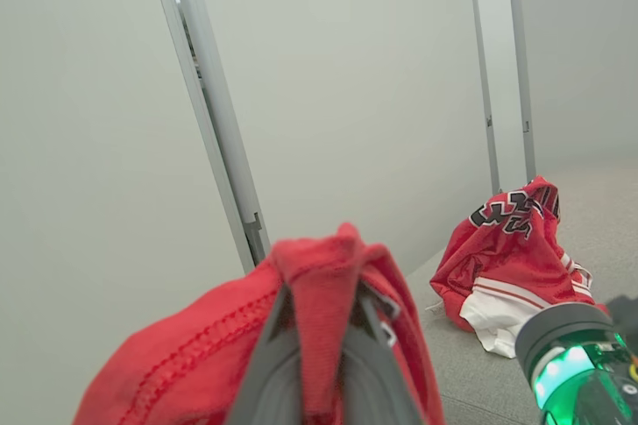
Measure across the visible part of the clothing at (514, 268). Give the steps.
Real size ≈ 15.0 cm
Opposite edges: (447, 314), (556, 241)
Apparent size = √((556 − 447)² + (314 − 241)²) = 131 px
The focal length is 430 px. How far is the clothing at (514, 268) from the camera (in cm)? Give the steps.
Distance = focal length × real size ÷ apparent size = 430 × 15.0 ÷ 131 = 49.2 cm
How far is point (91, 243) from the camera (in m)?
0.59
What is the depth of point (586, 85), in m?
1.17
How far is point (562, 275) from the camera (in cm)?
46.0
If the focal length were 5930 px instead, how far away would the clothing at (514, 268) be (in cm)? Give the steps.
Distance = focal length × real size ÷ apparent size = 5930 × 15.0 ÷ 131 = 679.0 cm
